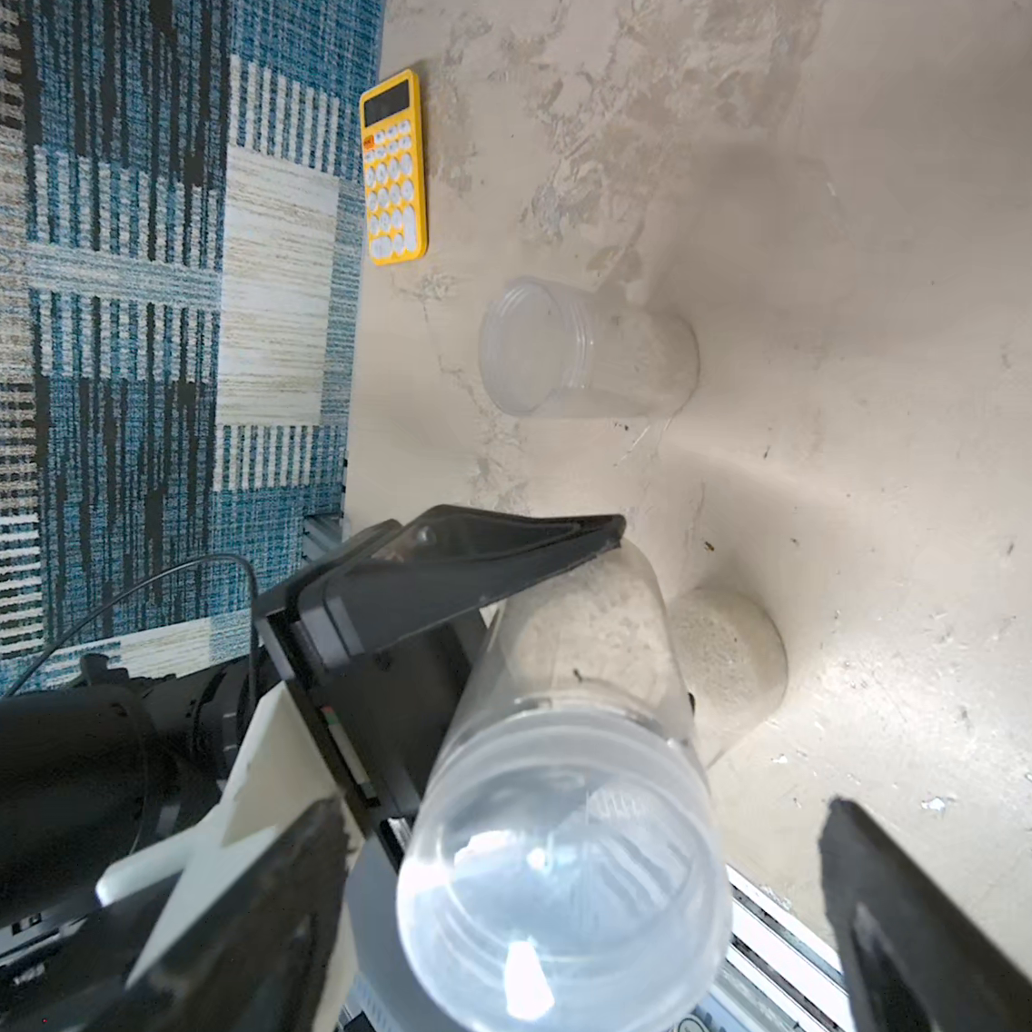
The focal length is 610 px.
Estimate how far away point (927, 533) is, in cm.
30.2
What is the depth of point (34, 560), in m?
0.56
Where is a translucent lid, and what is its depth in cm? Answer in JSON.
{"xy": [567, 909], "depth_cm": 10.0}
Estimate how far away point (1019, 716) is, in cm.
28.3
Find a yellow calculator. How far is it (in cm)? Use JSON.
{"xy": [397, 235], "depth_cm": 55.5}
